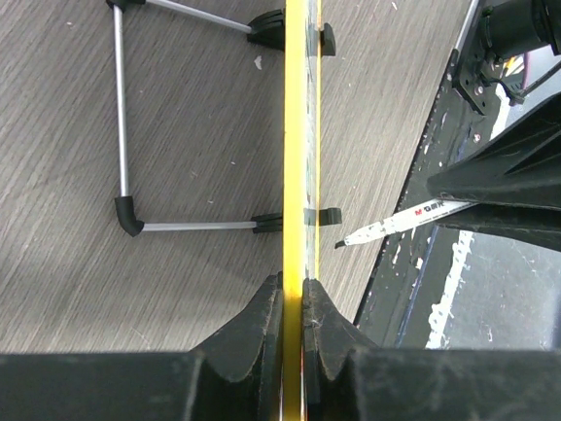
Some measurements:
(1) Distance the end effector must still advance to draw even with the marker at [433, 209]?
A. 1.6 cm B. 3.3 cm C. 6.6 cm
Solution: C
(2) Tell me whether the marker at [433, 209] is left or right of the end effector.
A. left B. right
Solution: B
